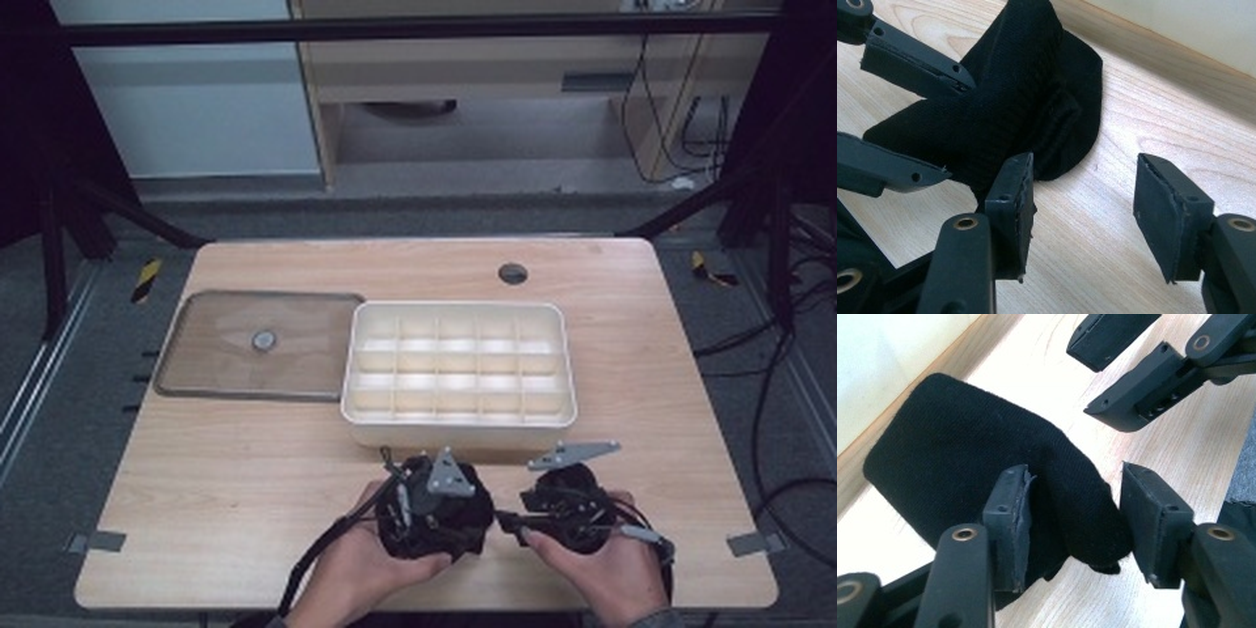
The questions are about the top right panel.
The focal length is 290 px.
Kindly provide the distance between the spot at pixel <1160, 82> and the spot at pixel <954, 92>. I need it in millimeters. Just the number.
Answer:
107
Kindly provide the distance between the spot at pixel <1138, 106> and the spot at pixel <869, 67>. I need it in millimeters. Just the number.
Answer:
124
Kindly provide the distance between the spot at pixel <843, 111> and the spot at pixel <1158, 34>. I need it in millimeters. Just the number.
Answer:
222
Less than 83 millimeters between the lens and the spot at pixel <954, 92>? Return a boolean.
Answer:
False
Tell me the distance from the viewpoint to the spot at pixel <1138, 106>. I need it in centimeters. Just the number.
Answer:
15.2
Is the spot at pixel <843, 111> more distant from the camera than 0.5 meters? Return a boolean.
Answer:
False
